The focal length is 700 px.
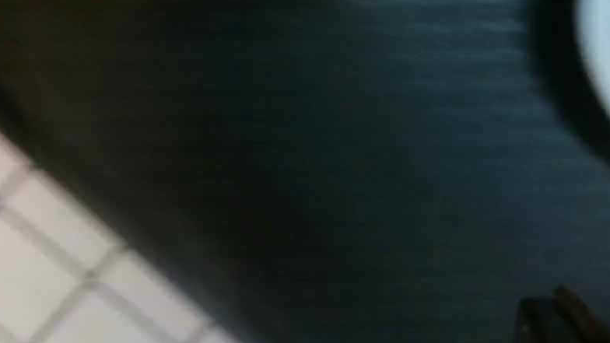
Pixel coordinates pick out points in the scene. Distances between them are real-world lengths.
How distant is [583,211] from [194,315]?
0.17 metres

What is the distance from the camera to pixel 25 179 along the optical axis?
293 mm

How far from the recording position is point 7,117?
28.6cm

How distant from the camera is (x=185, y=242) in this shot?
11.51 inches

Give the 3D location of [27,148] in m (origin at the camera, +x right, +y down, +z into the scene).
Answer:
(-0.110, -0.009, 0.288)

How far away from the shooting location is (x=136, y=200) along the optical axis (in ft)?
0.95

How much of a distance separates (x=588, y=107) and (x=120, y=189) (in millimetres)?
188

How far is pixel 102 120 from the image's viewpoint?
11.25 inches

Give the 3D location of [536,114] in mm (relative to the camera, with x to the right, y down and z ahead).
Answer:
(91, -22, 273)

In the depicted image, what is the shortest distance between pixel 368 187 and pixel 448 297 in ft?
0.19

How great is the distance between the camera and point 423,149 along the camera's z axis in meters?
0.28

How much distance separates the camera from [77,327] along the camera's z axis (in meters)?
0.30

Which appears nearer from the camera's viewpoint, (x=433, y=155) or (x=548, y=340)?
(x=548, y=340)

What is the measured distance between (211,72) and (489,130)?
112 mm

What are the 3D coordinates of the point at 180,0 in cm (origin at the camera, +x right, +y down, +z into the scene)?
(-4.8, -6.6, 27.4)

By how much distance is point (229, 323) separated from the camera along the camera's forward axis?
0.30 m

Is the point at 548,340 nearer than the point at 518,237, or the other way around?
the point at 548,340

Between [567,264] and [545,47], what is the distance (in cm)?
8.9

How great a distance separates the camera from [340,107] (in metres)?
0.28

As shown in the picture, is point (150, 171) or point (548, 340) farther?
point (150, 171)

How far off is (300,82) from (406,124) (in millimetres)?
45
